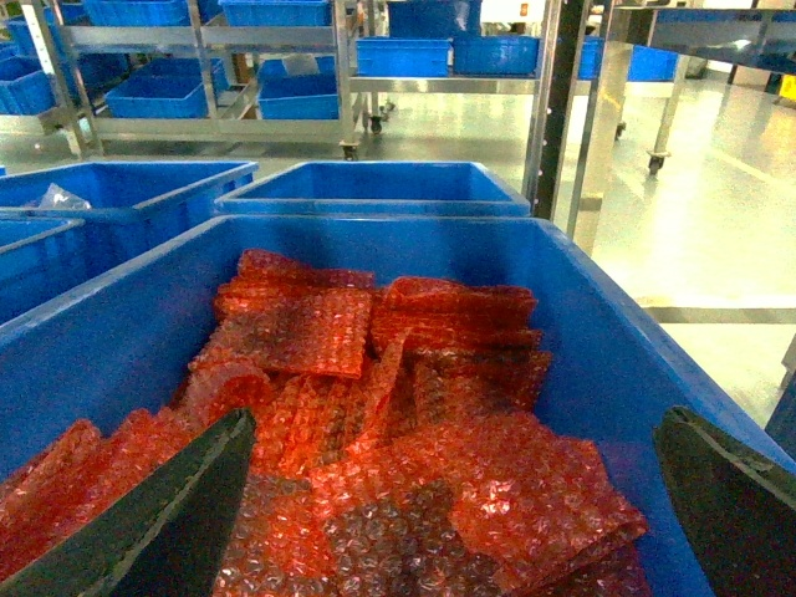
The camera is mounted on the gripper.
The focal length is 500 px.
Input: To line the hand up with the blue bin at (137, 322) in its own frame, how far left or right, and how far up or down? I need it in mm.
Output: 205 mm left / 117 mm down.
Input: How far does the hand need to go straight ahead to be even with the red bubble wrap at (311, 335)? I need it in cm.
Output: 26.6 cm.
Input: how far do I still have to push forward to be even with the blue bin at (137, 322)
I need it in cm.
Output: 22.4 cm.
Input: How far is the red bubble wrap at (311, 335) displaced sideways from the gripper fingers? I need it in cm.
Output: 9.1 cm left.
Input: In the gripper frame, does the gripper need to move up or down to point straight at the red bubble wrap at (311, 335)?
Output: Down.
